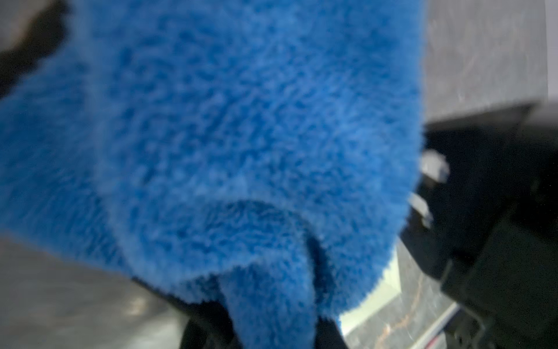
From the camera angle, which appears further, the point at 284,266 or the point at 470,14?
the point at 470,14

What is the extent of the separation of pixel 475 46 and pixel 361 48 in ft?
0.90

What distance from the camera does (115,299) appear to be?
3.65 inches

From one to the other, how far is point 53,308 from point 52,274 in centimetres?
1.4

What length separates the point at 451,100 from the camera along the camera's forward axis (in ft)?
0.66

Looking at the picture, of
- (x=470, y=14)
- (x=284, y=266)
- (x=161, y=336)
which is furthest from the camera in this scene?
(x=470, y=14)

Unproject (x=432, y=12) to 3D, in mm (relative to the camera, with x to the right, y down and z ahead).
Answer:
(141, -138, 179)

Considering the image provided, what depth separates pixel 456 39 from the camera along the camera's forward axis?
0.649 feet

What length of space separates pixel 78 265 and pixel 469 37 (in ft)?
1.19

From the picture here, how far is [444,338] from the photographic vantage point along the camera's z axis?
0.23m

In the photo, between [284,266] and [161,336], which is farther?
[161,336]

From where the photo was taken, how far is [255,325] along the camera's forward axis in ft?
0.17

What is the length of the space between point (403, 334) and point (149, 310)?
226 mm

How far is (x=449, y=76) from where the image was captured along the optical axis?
0.20 m

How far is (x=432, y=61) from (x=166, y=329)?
0.28m

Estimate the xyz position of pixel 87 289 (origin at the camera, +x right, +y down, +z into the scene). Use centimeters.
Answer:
(-8.8, 5.0, 8.9)

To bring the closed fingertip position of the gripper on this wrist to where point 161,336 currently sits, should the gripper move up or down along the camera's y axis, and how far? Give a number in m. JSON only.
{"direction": "down", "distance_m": 0.029}

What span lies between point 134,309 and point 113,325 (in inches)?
0.40

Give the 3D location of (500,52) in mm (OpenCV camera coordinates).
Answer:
(270, -137, 237)

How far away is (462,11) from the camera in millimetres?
200

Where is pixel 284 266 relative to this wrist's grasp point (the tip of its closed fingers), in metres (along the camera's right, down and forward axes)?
(0.001, -0.026, -0.042)

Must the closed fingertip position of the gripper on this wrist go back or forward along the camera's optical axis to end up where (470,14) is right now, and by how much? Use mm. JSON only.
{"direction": "forward", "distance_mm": 111}

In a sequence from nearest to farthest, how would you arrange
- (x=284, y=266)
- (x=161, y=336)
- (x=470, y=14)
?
(x=284, y=266) < (x=161, y=336) < (x=470, y=14)

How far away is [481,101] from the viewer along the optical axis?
0.23m

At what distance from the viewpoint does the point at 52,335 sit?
8.4 centimetres
